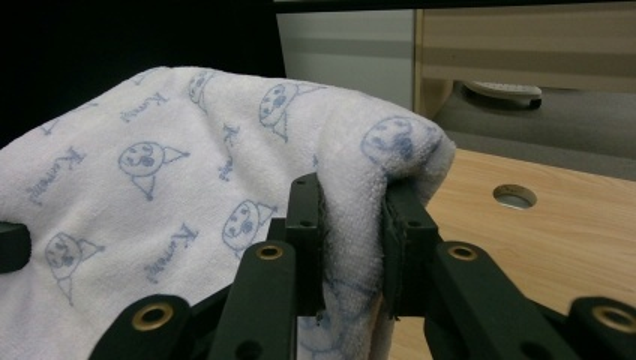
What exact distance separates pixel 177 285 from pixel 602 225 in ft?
1.46

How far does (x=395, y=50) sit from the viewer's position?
1.40 m

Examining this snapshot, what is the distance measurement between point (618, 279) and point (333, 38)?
1412mm

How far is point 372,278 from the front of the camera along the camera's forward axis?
8.6 cm

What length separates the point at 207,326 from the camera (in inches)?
2.53

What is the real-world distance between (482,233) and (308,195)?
1.161 ft

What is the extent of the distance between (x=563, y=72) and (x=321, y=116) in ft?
4.70

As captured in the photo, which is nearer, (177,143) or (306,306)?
(306,306)

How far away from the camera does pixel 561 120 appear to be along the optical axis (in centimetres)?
155.8

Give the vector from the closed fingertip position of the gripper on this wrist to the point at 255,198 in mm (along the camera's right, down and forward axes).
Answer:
(-32, 1, 8)

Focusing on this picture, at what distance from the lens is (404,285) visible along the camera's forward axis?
7.7cm

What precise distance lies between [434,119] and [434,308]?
5.918 feet

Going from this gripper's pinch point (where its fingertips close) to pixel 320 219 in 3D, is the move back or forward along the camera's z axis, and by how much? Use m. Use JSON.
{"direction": "back", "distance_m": 0.030}

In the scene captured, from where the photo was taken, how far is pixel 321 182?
0.318ft

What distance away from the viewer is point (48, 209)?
0.414 ft

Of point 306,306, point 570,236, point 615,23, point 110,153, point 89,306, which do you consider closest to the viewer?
point 306,306

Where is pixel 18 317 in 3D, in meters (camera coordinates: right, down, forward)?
(-0.105, 0.049, 0.114)

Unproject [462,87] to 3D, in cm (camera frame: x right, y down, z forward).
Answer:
(88.8, -56.2, 198.6)

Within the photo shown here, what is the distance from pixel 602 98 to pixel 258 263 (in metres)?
2.20

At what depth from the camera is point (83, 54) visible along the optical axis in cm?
88.0

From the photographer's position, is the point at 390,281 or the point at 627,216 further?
the point at 627,216

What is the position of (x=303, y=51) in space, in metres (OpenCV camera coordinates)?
(-0.067, -0.630, 1.604)

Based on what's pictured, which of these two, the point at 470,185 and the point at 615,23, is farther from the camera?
the point at 615,23

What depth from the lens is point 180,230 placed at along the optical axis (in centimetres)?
12.1

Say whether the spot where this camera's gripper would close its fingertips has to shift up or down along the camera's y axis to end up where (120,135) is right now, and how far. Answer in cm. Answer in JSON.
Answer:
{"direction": "up", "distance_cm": 2.6}

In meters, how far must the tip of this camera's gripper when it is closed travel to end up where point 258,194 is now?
0.03

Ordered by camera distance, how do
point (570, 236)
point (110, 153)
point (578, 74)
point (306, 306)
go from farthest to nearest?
point (578, 74) → point (570, 236) → point (110, 153) → point (306, 306)
